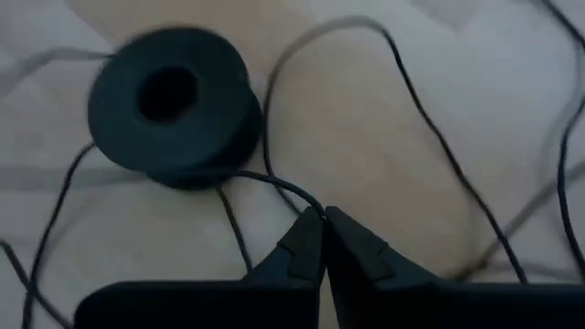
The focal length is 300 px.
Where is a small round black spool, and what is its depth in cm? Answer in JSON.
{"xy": [163, 88], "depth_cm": 12.8}
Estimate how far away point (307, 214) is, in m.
0.095
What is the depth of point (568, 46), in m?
0.153
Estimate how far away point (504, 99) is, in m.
0.147
